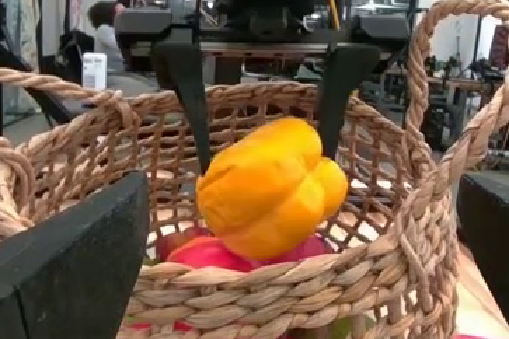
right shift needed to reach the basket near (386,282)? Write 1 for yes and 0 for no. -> 1
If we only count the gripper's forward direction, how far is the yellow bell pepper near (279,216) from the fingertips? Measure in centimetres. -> 9.7 cm
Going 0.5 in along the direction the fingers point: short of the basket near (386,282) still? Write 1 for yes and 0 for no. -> 1
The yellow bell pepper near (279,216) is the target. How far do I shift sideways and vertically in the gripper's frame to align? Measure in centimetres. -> left 0.5 cm and down 7.2 cm
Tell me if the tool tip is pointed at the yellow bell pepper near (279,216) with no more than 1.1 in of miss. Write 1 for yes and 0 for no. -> 0
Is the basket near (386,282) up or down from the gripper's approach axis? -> down
